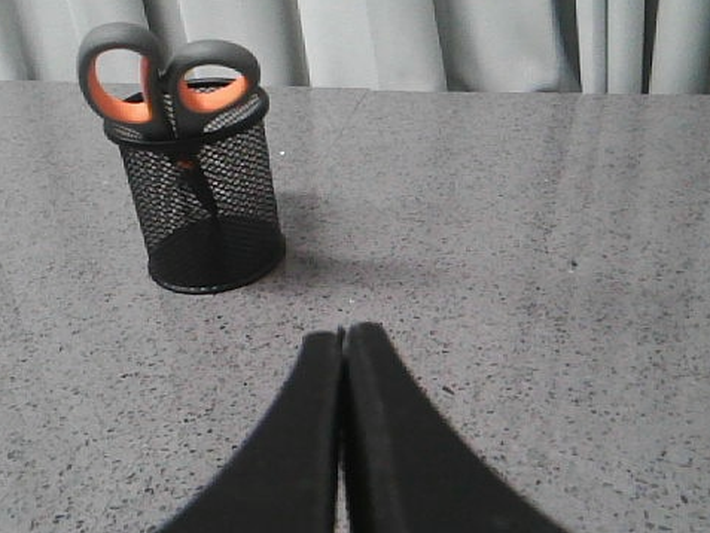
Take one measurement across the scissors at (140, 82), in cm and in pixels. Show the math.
Actual size ~ 7.0 cm
Opposite edges: (78, 71), (240, 101)
Apparent size = sqrt((240 - 78)**2 + (101 - 71)**2) = 165 px
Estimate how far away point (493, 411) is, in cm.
31.6
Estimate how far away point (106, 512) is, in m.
0.286
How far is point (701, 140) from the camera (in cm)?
52.3
